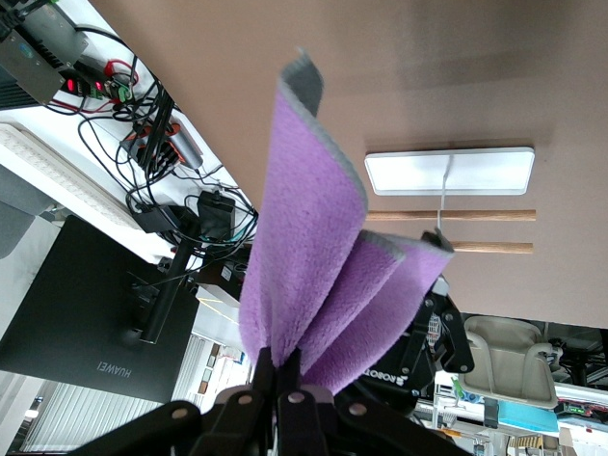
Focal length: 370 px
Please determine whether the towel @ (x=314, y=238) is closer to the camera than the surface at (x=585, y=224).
yes
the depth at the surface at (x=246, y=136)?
approx. 62.5 cm
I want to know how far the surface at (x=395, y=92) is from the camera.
approx. 47.5 cm
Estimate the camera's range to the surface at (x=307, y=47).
approx. 44.9 cm
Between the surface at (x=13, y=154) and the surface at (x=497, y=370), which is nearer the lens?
the surface at (x=13, y=154)
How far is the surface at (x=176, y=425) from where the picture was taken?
approx. 10.3 cm
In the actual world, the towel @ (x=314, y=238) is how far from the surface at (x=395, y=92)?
approx. 38.9 cm
